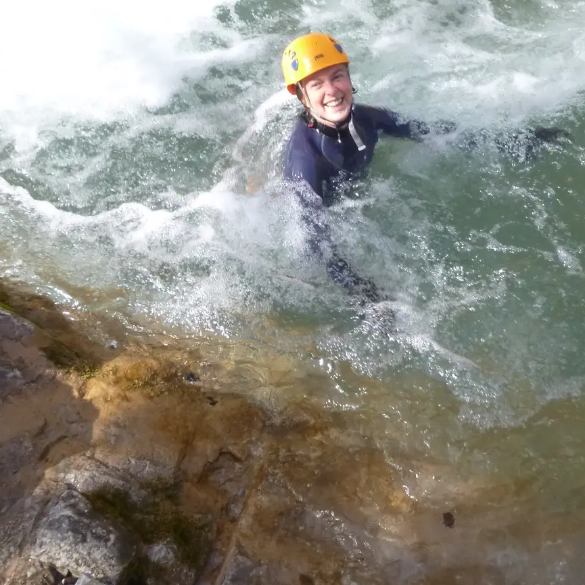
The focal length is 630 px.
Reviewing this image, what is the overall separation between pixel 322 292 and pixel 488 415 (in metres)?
1.50

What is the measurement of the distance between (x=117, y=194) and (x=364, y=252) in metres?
2.26

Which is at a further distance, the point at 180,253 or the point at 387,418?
the point at 180,253

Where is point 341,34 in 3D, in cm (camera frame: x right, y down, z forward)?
(54, -280, 678)

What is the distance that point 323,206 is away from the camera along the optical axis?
16.5 ft

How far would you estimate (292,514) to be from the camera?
344cm

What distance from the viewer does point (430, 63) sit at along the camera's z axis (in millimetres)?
6421

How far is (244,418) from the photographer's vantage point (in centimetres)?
378

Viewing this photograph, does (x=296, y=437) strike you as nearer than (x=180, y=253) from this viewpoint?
Yes

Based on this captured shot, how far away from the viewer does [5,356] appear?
3892 millimetres

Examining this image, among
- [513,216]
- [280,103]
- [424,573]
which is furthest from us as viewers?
[280,103]

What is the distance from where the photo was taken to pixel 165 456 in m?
3.58

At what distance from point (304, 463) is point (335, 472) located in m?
0.18

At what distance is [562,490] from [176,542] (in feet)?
7.01

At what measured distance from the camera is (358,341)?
4.30 meters

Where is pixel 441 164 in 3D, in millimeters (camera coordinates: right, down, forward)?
(1298, -1115, 5377)

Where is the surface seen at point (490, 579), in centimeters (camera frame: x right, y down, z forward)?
(103, 149, 323)

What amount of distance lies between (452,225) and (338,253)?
37.4 inches

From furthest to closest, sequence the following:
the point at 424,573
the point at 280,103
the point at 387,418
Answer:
1. the point at 280,103
2. the point at 387,418
3. the point at 424,573

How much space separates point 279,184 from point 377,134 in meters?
0.94

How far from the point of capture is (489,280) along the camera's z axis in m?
4.56

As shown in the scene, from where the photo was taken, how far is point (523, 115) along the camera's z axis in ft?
18.5

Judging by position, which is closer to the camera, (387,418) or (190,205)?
(387,418)
